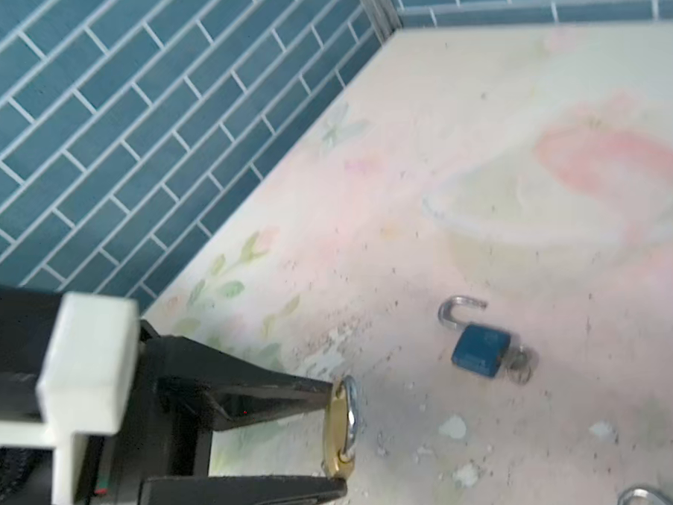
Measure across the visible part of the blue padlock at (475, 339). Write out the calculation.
True span ≈ 9.3 cm
Edge pixels: (441, 304), (516, 382)
Apparent span = √((516 - 441)² + (382 - 304)²) = 108 px
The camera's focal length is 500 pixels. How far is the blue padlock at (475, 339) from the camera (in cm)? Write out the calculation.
Distance from the camera = focal length · true span / apparent span = 500 · 9.3 / 108 = 43.1 cm
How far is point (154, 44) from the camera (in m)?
0.697
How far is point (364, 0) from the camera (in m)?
0.864
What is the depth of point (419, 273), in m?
0.500
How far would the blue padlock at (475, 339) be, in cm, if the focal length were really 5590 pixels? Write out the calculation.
Distance from the camera = focal length · true span / apparent span = 5590 · 9.3 / 108 = 481.4 cm
